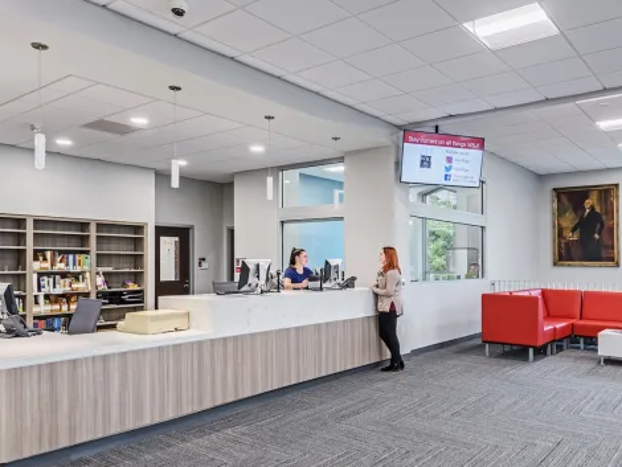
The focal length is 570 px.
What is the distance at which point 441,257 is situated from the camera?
30.3ft

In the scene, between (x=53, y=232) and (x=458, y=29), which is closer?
(x=458, y=29)

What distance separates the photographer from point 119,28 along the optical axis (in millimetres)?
4373

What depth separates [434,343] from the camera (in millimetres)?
8835

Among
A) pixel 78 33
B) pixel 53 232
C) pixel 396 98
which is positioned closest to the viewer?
pixel 78 33

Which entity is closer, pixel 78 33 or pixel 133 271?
pixel 78 33

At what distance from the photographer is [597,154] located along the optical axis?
401 inches

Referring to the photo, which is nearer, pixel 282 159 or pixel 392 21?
pixel 392 21

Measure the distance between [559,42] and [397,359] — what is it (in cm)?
418

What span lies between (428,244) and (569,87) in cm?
328

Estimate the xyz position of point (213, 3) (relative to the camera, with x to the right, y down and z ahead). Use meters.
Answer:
(-0.71, -1.69, 4.18)

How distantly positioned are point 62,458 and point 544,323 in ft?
22.2

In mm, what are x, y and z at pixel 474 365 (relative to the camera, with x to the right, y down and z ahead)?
(2190, 1775, 7604)

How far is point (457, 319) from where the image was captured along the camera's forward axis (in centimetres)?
947

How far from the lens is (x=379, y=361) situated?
7469 millimetres

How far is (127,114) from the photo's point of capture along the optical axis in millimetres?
6495

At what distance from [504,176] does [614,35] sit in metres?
6.29

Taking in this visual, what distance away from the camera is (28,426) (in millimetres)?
3785

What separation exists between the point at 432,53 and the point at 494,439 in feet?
11.1

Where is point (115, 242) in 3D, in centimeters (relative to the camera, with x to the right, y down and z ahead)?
(-341, 16, 990)

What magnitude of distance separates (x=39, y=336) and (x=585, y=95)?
245 inches

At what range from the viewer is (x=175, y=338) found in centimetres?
474

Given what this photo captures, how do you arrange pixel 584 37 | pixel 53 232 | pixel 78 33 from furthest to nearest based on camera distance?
pixel 53 232 > pixel 584 37 > pixel 78 33
